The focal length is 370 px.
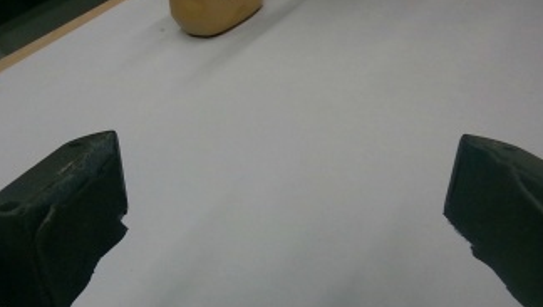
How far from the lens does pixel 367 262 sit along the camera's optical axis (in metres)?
0.146

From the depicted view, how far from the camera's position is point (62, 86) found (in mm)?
308

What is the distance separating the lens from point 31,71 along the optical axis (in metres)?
0.343

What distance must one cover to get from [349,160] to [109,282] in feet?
0.421

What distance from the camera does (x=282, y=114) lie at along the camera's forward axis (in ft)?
0.731

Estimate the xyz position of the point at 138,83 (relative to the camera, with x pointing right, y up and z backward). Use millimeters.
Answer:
(-106, 56, -286)

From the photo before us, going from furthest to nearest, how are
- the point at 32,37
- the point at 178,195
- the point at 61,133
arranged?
1. the point at 32,37
2. the point at 61,133
3. the point at 178,195

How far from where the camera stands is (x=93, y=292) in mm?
158

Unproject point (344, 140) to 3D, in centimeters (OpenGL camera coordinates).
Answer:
(3.9, 0.7, -19.8)

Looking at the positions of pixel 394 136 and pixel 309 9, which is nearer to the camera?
pixel 394 136

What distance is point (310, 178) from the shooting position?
0.598ft

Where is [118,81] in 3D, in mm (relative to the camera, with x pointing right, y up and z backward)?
(-125, 59, -295)

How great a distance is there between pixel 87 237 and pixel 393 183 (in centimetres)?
13.5

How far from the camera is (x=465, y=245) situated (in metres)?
0.143

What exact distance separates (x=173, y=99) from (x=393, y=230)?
0.573 ft

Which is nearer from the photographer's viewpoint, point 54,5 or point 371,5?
point 371,5

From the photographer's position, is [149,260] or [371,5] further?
[371,5]

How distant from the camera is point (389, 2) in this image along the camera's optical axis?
0.300 meters

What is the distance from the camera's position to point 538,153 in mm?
168

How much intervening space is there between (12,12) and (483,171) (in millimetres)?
1753

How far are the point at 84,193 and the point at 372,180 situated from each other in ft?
0.435

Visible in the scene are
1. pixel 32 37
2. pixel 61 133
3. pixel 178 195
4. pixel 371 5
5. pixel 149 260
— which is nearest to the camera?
pixel 149 260

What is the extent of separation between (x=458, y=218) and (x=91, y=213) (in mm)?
87
